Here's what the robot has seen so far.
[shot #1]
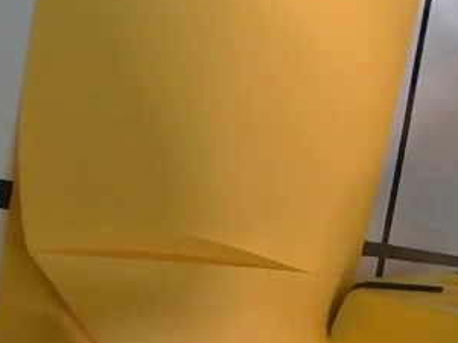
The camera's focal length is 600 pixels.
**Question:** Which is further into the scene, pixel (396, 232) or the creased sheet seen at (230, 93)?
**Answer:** pixel (396, 232)

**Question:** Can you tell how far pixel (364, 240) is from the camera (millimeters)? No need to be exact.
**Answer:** 157 mm

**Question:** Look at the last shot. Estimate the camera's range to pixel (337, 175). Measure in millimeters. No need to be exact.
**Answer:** 144 mm

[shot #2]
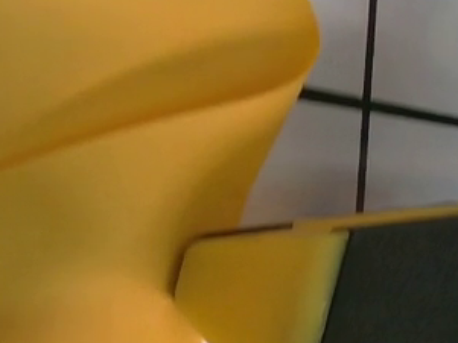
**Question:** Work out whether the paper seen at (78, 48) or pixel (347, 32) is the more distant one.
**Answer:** pixel (347, 32)

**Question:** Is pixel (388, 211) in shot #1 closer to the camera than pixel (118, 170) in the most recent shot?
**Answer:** no

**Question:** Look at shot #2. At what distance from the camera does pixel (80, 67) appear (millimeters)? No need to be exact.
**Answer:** 113 mm

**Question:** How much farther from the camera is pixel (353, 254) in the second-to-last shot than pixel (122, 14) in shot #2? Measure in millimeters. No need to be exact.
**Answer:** 34 mm

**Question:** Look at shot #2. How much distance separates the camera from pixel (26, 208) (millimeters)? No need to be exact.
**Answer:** 107 mm

